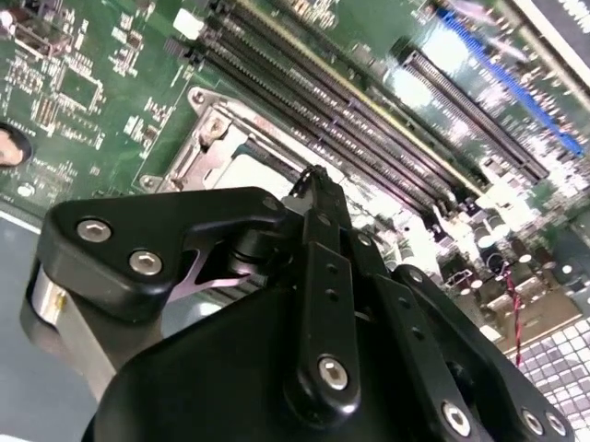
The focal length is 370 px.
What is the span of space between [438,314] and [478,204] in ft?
0.276

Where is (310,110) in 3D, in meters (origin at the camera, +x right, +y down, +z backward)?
(0.007, -0.047, -0.160)

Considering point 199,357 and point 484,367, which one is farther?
point 484,367

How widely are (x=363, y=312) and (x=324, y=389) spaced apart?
0.135 feet

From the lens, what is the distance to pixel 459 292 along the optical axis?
22.7 cm

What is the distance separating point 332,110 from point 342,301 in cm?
10.1

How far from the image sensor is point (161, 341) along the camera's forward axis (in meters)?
0.067

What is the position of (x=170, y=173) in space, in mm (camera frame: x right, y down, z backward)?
(-61, -22, -181)

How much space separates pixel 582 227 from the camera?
7.39 inches

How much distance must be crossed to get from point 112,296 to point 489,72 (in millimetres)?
159

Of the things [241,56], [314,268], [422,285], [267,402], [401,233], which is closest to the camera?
[267,402]

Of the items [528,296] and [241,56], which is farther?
[528,296]

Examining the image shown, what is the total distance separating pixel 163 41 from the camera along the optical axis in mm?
148

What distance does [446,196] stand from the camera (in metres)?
0.185

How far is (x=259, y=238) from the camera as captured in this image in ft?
0.359

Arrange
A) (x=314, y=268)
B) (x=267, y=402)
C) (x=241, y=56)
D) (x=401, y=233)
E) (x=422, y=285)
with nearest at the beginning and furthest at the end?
(x=267, y=402) → (x=314, y=268) → (x=422, y=285) → (x=241, y=56) → (x=401, y=233)

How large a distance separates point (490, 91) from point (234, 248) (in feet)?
0.419

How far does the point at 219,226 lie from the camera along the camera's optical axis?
0.098 meters

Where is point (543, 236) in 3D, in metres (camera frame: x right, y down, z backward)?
(0.138, 0.010, -0.200)

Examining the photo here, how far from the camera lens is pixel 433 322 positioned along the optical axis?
0.349 feet

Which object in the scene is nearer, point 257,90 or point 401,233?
point 257,90

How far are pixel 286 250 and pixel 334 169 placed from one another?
0.078 m

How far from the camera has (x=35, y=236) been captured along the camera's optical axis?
20.3cm
